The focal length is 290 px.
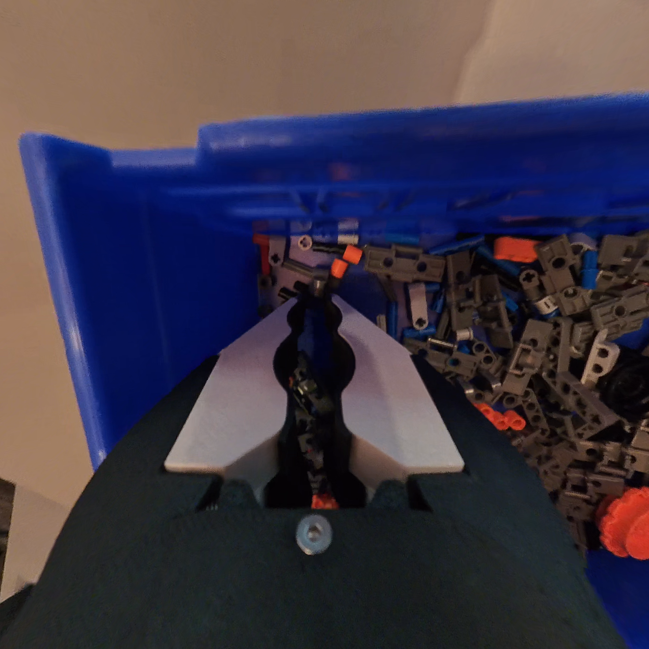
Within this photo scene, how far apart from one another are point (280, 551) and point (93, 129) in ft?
0.657

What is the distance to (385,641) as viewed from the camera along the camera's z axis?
3.8cm

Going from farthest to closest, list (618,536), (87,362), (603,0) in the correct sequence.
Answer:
(618,536) > (603,0) > (87,362)

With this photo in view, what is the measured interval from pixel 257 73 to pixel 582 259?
167 millimetres

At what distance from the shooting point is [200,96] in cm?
14.0

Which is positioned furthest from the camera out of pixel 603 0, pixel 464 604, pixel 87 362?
pixel 603 0

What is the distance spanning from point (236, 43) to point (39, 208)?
0.130m

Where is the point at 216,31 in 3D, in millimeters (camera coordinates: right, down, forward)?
(-48, -131, 133)

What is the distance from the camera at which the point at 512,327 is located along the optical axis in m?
0.151

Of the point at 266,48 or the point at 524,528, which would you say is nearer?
the point at 524,528

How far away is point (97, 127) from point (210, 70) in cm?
6.5

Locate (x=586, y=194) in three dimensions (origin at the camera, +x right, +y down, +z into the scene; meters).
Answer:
(0.069, -0.034, 0.081)

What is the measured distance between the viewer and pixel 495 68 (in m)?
0.130

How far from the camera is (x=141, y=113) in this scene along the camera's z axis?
0.143 meters

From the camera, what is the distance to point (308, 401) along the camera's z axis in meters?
0.171

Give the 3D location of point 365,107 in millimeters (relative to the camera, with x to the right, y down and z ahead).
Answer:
(19, -99, 137)

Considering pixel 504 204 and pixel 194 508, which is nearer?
pixel 194 508

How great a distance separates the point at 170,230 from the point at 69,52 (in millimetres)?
134

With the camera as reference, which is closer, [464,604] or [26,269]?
[464,604]

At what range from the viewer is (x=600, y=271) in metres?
0.133

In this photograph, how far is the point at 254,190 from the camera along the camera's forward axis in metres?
0.077

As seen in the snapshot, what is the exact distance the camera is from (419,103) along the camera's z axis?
0.442 feet

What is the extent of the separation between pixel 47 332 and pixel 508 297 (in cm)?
26.4
